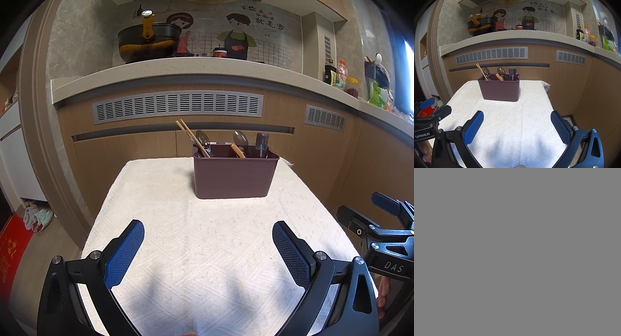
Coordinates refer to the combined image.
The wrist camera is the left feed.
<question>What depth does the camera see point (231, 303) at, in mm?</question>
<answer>165 millimetres</answer>
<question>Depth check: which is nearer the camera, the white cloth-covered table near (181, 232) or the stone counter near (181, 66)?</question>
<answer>the white cloth-covered table</answer>
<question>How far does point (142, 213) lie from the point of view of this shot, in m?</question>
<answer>0.311 metres</answer>
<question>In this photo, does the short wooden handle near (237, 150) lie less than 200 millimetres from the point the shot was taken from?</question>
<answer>nope</answer>
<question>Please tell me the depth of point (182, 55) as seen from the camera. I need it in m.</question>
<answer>0.789 metres</answer>
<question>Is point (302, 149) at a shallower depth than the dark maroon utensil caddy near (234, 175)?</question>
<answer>nope</answer>
